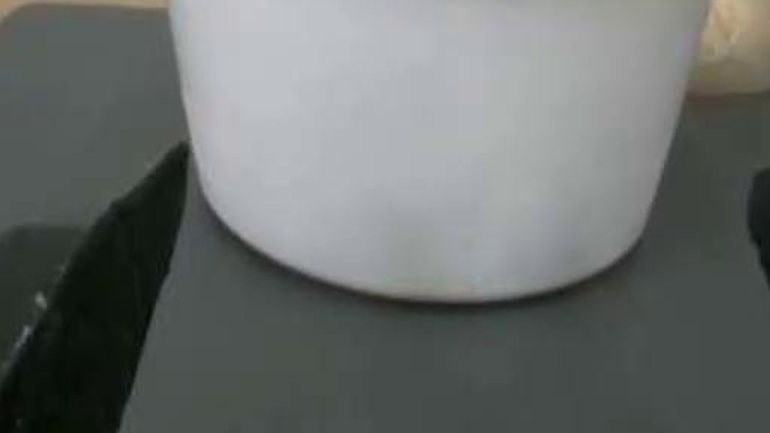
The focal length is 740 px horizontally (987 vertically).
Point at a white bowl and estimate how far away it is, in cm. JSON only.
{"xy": [437, 55], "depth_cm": 19.4}
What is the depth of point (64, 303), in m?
0.089
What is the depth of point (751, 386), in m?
0.218
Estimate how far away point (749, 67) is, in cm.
42.1
